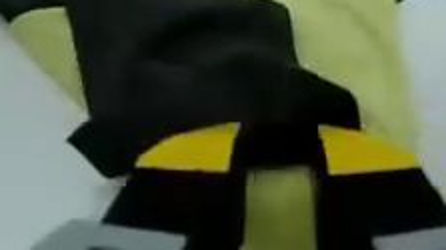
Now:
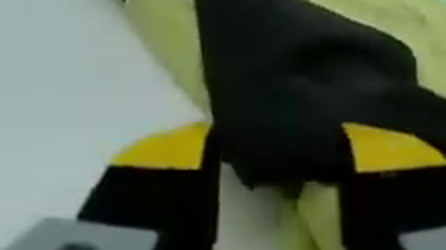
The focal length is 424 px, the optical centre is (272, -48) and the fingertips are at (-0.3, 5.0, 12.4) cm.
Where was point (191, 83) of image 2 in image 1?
[73, 88]
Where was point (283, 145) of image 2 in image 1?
[142, 132]
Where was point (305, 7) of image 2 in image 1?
out of view
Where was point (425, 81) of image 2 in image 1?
[306, 39]
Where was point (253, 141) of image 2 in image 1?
[114, 133]
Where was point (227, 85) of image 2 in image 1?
[98, 83]
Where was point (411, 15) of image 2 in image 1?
out of view
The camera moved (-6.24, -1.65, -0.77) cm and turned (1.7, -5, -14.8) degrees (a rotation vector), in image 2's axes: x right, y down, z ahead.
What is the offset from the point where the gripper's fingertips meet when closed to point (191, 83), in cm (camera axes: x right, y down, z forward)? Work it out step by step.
In image 1: (73, 88)
Lens distortion: too large to triangulate
Depth ~ 21.3 cm
Right of the camera ~ -4.3 cm
Down from the camera ~ 6.9 cm
From the fingertips = (right, down, depth) - fingertips = (-4.3, 6.9, 21.3) - (-0.3, 5.0, 12.4) = (-4.0, 1.9, 8.9) cm
Is that point where the fingertips would close? no
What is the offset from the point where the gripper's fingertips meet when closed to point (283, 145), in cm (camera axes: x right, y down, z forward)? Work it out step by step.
In image 1: (142, 132)
Lens distortion: too large to triangulate
Depth ~ 16.3 cm
Right of the camera ~ 0.4 cm
Down from the camera ~ 8.0 cm
From the fingertips = (right, down, depth) - fingertips = (0.4, 8.0, 16.3) - (-0.3, 5.0, 12.4) = (0.7, 3.0, 3.9) cm
Is that point where the fingertips would close? no
